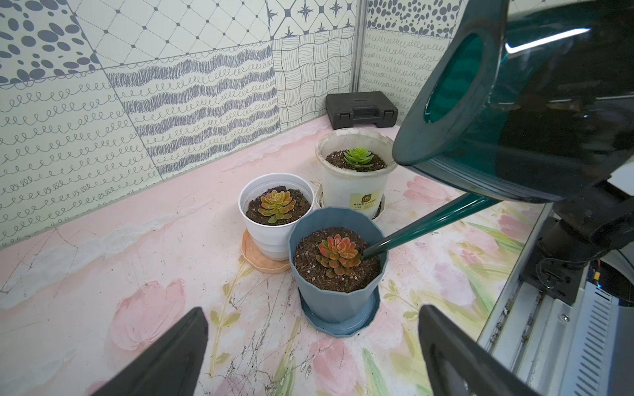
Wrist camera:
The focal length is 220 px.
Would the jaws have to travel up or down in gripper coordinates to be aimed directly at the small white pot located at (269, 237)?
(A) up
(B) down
B
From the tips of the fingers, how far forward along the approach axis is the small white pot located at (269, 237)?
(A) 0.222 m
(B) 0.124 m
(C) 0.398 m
A
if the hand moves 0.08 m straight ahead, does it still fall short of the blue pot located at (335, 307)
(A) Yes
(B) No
A
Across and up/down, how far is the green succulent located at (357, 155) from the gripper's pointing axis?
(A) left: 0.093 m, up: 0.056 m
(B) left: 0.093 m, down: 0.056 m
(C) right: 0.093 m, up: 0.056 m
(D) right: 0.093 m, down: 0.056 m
D
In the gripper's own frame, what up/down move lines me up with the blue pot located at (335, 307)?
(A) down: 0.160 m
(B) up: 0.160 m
A
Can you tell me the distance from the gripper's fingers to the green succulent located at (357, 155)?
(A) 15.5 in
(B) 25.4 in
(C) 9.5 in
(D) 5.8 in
A
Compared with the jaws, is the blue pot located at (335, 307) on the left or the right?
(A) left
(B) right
B
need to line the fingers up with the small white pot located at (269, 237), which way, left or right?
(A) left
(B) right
A
